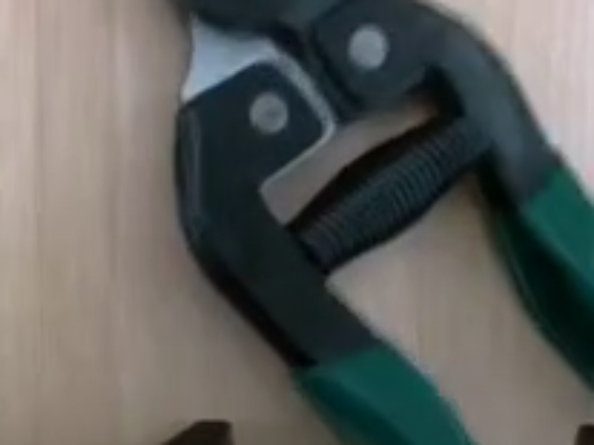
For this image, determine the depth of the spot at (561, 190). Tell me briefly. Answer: Somewhere near 0.109m.
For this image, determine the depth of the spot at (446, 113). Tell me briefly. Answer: Somewhere near 0.110m.
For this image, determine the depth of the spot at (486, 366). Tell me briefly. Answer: Somewhere near 0.111m.
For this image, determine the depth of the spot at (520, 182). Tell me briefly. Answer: Somewhere near 0.108m.
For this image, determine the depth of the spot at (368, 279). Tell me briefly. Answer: Somewhere near 0.109m.
